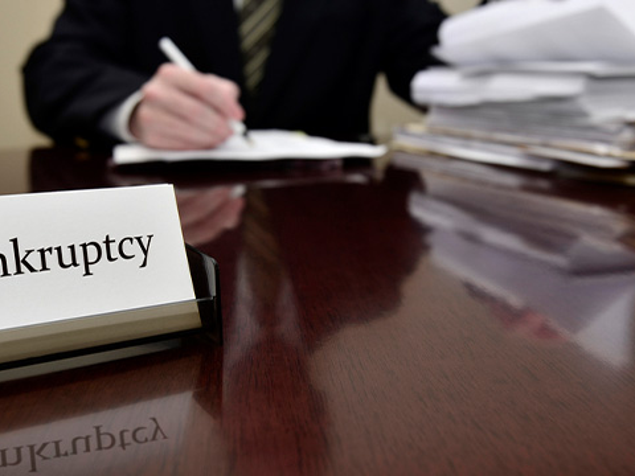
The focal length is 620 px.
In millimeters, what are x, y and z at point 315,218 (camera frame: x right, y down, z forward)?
(-2, -14, 465)

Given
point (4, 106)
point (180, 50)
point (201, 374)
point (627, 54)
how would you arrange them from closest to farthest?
point (201, 374) < point (627, 54) < point (180, 50) < point (4, 106)

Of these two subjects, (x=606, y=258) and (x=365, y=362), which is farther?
(x=606, y=258)

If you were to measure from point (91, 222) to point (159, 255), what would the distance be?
0.08ft

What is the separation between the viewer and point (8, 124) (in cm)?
185

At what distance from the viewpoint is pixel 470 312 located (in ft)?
0.87

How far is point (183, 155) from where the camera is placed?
71cm

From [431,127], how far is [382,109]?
1.22 m

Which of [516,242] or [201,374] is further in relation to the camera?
[516,242]

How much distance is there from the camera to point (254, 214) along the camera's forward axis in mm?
476

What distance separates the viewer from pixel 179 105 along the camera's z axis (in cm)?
72

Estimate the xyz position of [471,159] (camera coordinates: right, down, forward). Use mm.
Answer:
(196, -100, 789)

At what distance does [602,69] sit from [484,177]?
151 mm

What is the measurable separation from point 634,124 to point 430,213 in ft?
0.82

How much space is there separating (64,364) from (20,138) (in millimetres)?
1886

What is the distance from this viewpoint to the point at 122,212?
0.21 metres

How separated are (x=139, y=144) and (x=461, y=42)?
0.46 m

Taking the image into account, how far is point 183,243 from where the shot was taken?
0.22 meters

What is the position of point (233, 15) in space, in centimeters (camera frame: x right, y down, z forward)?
(-16, -42, 116)

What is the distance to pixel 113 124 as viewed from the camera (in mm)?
872

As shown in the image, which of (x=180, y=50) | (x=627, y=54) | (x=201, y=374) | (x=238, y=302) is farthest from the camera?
(x=180, y=50)

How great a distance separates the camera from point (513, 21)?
2.27 ft

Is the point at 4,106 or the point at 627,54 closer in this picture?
the point at 627,54
